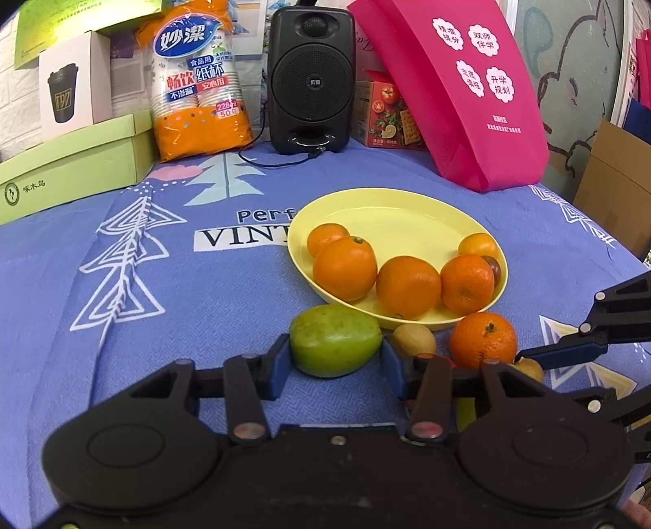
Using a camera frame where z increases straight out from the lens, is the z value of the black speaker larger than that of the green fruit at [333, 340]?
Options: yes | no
yes
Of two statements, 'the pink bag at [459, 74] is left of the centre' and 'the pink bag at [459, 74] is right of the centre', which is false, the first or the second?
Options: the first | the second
the first
